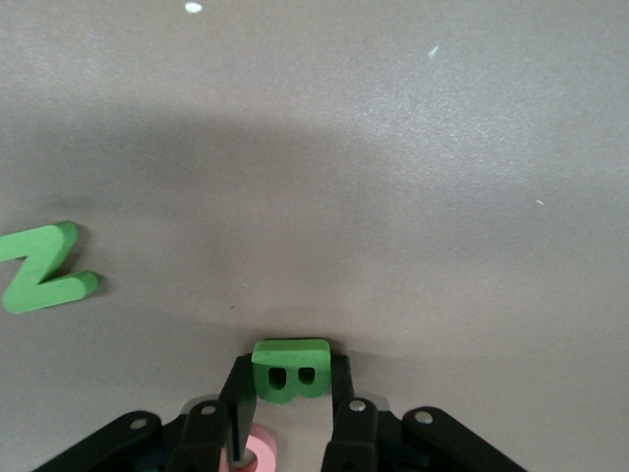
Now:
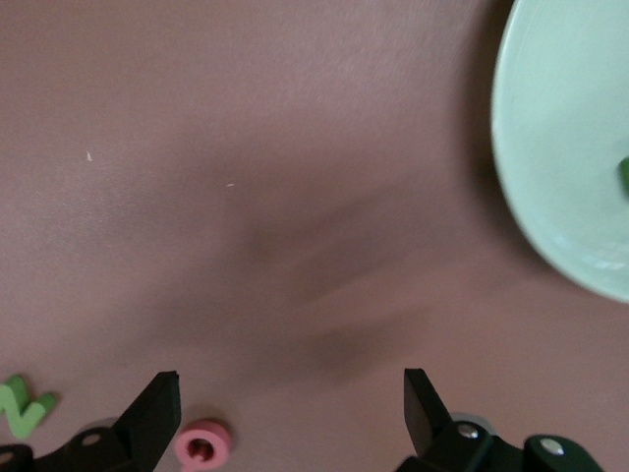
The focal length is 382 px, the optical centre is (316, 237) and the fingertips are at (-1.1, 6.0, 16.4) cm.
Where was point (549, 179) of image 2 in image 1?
out of view
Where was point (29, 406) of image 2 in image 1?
[63, 277]
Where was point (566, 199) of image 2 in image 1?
out of view
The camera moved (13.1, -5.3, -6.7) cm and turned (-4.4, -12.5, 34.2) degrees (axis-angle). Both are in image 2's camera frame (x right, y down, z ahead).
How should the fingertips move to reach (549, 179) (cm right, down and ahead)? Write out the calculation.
Same point in image 1: out of view, so can't triangulate
Depth by eye ≈ 17.7 cm
Right of the camera = (x − centre x) × depth ÷ focal length = (549 − 316) × 17.7 ÷ 382 = 10.8 cm
Down from the camera = (y − centre y) × depth ÷ focal length = (179 − 237) × 17.7 ÷ 382 = -2.7 cm
From the fingertips = (right, down, depth) − fingertips = (10.8, -2.7, 17.7) − (-1.1, 6.0, 16.4) = (11.9, -8.7, 1.3) cm
Is that point where the fingertips would close? no
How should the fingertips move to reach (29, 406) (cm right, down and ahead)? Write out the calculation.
Same point in image 1: (63, 277)
Lens distortion: small
Without the rotation = (63, 277) rotated by (4.4, 12.5, -34.2) degrees = (217, 344)
Shift in x = 217 − 29 = 188 px
Pixels from centre = 217 − 316 = -99 px
Depth = (focal length × move right − pixels from centre × move ahead) ÷ shift = (382 × 13.1 − (-99) × (-6.7)) ÷ 188 = (5004.2 − 663.3) ÷ 188 = 4340.9 ÷ 188 = 23.1 cm
Right of the camera ≈ -17.6 cm
Down from the camera ≈ 10.4 cm
From the fingertips = (right, down, depth) − fingertips = (-17.6, 10.4, 23.1) − (-1.1, 6.0, 16.4) = (-16.5, 4.4, 6.7) cm
Is that point where the fingertips would close? no
